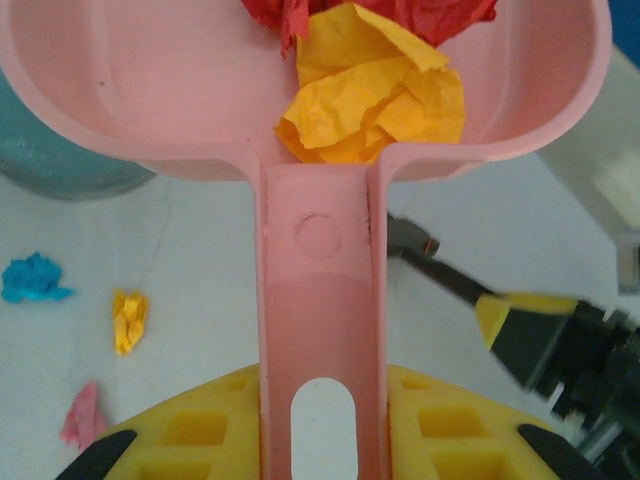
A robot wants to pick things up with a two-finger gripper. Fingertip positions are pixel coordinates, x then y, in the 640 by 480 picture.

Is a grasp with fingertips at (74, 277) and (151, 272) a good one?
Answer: No

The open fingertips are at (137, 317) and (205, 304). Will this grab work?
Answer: No

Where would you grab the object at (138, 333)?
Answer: [[103, 323], [158, 312]]

